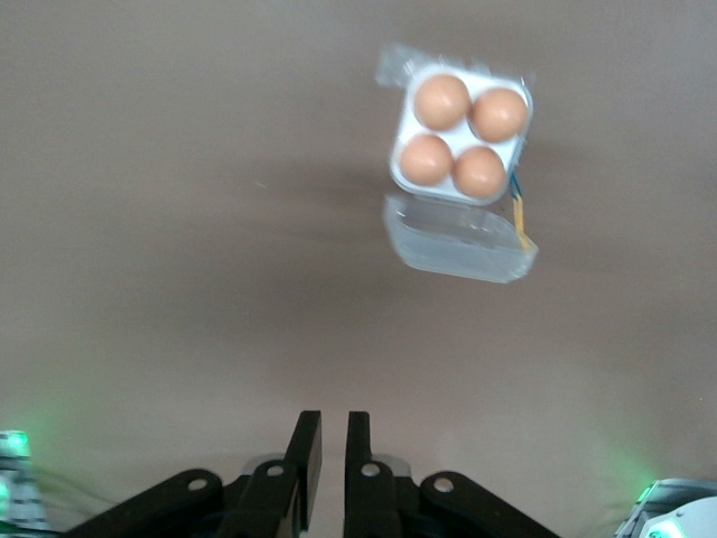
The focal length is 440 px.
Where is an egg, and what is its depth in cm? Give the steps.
Location: (443, 100)
Edge pixels: (416, 115), (466, 89)
Apparent size = √((466 − 416)² + (115 − 89)²) = 56 px
True size ≈ 4.1 cm
Depth = focal length × true size / apparent size = 440 × 4.1 / 56 = 32.2 cm
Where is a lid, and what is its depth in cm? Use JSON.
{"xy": [458, 241], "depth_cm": 42.1}
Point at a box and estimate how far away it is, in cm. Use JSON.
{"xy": [396, 156], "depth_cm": 37.0}
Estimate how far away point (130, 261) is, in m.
0.422
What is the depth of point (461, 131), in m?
0.349
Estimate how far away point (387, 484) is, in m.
0.112
